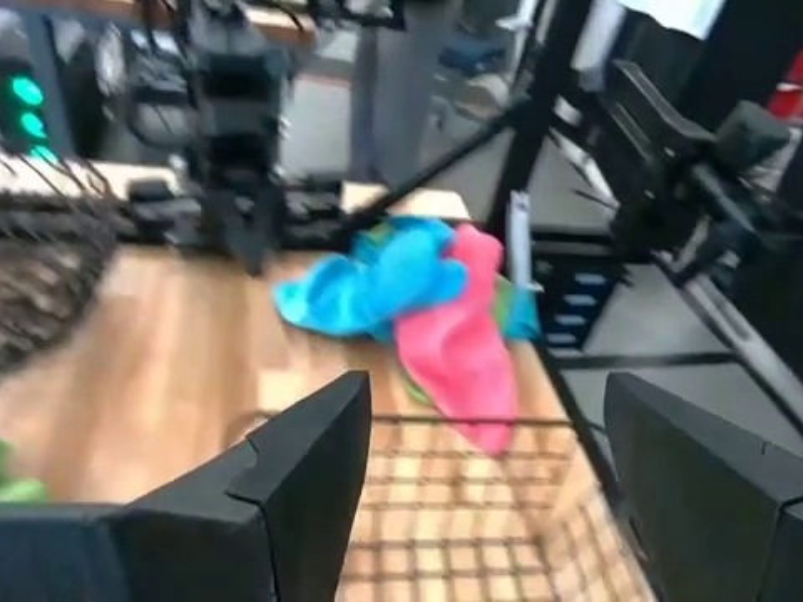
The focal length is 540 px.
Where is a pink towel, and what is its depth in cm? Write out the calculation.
Position in the image: (450, 345)
Edge pixels: (396, 347), (501, 337)
Size in the image = √((501 - 396)² + (347 - 337)²) = 105 px
True size ≈ 11.8 cm
Distance = focal length · true size / size in the image = 540 · 11.8 / 105 = 60.7 cm
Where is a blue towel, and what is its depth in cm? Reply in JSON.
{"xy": [395, 278], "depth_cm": 55.7}
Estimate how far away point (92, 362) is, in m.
0.51
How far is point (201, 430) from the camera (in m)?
0.48
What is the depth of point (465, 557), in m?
0.45
